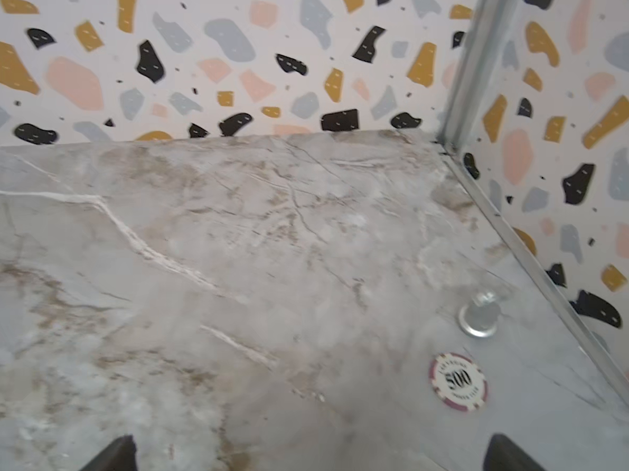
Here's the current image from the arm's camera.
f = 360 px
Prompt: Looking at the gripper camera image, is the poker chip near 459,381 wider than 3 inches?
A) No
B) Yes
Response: A)

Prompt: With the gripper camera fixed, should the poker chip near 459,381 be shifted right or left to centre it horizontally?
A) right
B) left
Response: B)

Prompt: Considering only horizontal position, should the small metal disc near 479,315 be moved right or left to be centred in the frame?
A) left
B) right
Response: A)

